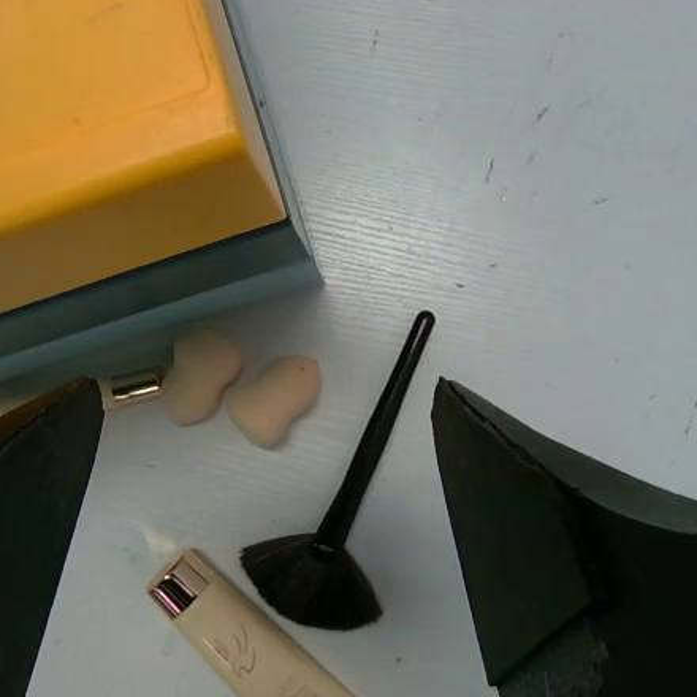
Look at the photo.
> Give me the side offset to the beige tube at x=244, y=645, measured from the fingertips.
0.8 inches to the left, roughly.
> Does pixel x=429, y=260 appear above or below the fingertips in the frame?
Pixel x=429, y=260 appears above the fingertips in the frame.
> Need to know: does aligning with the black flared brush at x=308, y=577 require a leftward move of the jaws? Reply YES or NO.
NO
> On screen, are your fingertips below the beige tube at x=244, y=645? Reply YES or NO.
NO.
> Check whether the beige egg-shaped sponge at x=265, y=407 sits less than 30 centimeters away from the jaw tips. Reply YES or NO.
YES
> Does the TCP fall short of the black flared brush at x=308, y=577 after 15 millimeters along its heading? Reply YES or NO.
YES
